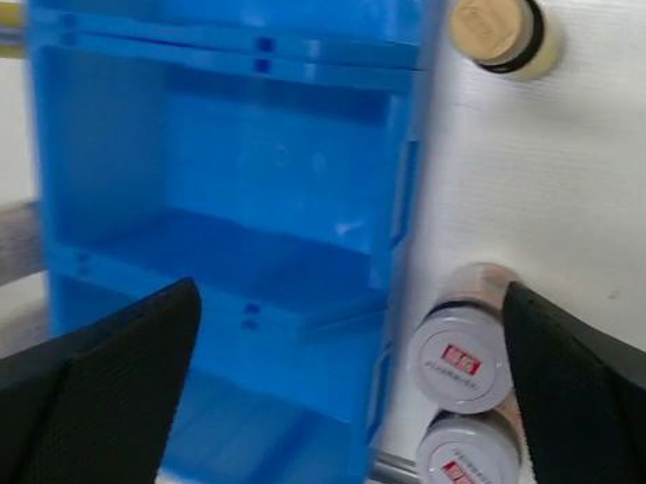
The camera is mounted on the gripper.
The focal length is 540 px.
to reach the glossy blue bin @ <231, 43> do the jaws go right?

No

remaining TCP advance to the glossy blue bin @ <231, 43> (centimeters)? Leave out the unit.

17.4

